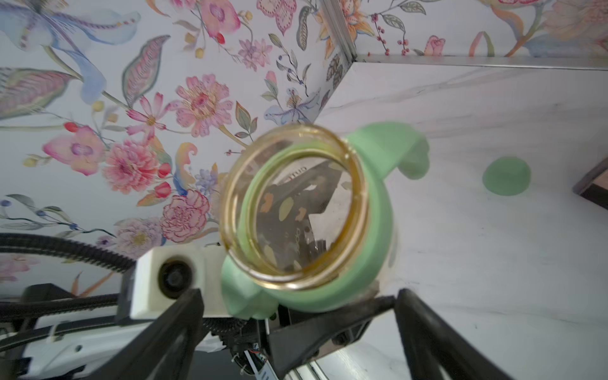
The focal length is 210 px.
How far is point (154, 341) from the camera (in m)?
0.067
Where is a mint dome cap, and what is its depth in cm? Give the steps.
Position in the image: (507, 176)
Edges: (506, 156), (506, 195)
Apparent size = 195 - 156 = 39 px
Actual size ≈ 6.3 cm
Depth = focal length * actual size / apparent size = 210 * 6.3 / 39 = 33.9 cm
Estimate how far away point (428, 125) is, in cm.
50.0
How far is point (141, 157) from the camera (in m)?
0.509
